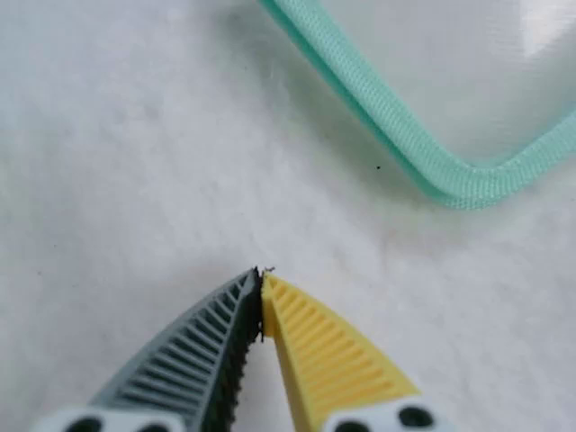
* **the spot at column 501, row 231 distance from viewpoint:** 13.8 cm
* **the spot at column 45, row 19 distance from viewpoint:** 17.9 cm
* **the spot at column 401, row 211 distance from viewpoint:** 14.4 cm
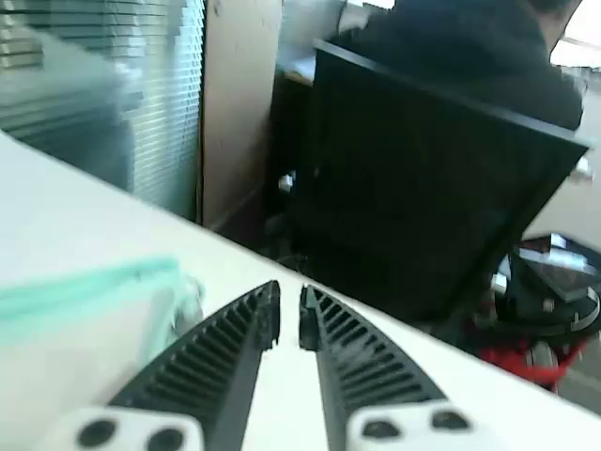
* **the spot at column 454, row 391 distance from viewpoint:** 47.8 cm
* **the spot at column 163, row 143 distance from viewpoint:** 112.5 cm
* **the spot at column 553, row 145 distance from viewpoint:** 62.8 cm
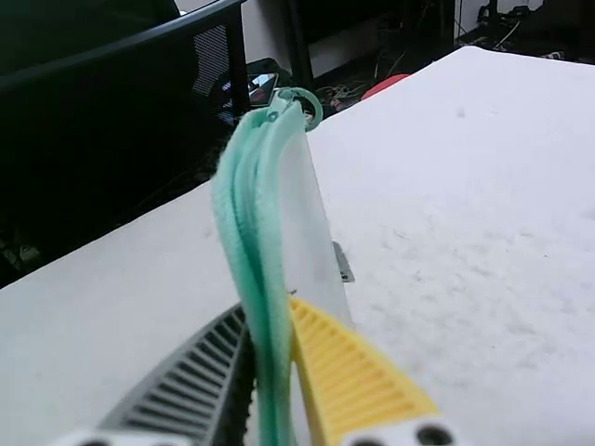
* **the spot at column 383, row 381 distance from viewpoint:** 9.3 cm
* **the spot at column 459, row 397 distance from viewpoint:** 28.5 cm
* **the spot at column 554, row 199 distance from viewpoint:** 41.3 cm
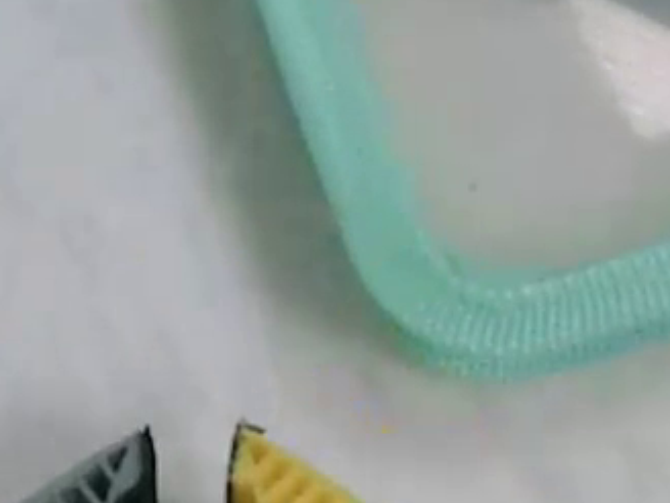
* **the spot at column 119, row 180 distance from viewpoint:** 19.0 cm
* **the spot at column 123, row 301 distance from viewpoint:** 18.5 cm
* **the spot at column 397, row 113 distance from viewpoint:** 19.9 cm
